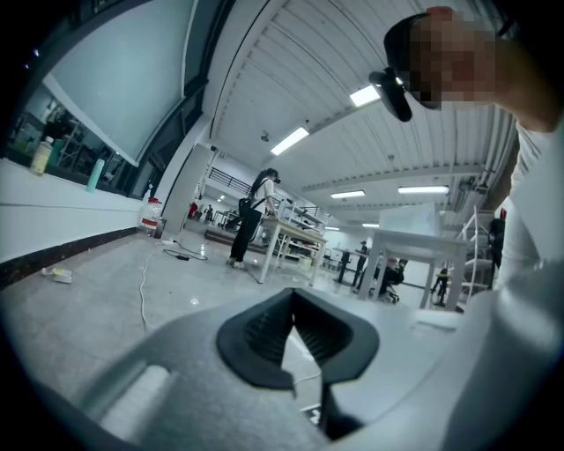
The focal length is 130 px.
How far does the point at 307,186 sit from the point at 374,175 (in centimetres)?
231.2

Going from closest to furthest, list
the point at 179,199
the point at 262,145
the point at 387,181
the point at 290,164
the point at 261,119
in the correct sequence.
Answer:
the point at 179,199 < the point at 261,119 < the point at 387,181 < the point at 262,145 < the point at 290,164

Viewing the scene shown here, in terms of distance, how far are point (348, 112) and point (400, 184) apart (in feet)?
7.956

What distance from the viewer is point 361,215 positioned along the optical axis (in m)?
4.411

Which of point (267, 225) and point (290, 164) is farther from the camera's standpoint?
point (290, 164)

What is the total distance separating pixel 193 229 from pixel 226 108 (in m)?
2.944

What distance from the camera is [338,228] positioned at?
450.8 cm

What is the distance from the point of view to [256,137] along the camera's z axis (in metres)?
2.949

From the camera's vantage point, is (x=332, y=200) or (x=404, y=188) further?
(x=332, y=200)

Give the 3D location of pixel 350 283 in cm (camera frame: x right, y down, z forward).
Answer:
(138.3, 129.8, 261.0)

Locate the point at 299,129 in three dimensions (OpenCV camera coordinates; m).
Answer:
(0.210, -1.644, 2.007)

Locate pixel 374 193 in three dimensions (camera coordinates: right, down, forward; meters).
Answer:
(2.710, -0.947, 3.617)

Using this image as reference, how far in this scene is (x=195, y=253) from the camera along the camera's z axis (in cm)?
149.6

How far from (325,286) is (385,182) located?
3082mm

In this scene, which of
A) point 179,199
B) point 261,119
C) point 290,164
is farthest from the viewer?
point 290,164

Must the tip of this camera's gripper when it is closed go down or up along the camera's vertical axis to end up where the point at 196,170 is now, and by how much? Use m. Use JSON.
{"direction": "up", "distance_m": 1.075}

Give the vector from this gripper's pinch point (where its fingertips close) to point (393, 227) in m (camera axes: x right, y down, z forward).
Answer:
(0.757, -0.027, 0.698)

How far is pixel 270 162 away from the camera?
371.6 cm

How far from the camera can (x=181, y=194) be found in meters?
2.031

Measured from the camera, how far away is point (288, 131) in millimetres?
2522

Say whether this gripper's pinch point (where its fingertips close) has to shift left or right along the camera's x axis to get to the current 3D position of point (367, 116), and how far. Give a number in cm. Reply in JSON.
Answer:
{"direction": "right", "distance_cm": 129.8}

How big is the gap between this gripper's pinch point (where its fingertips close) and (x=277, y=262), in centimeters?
295.8

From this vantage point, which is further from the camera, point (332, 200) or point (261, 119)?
point (332, 200)

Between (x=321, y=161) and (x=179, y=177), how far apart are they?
10.508 ft

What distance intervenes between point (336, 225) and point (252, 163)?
3.614 m

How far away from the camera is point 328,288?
1941 mm

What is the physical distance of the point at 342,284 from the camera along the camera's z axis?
98.41 inches
